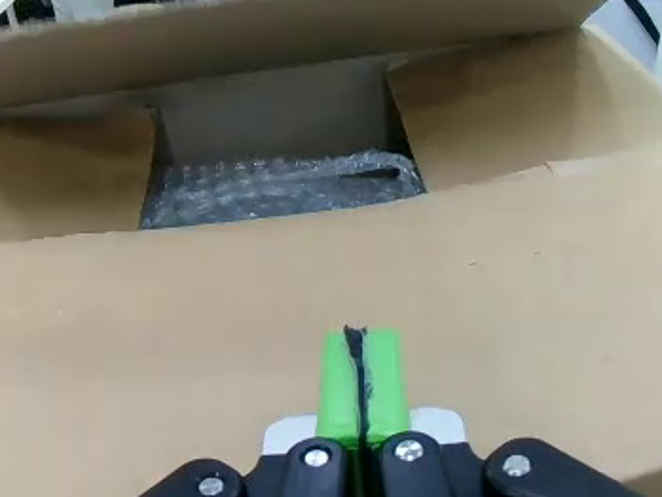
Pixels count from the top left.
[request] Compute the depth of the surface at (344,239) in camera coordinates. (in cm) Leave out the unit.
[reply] 22.0
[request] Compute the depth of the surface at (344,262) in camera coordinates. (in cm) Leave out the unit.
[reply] 21.1
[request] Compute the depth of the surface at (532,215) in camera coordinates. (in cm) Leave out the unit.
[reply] 22.2
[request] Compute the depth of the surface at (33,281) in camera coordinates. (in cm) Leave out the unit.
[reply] 21.4
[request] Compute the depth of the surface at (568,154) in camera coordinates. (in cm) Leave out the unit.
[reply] 25.1
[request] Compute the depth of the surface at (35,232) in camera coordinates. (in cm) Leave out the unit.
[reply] 24.3
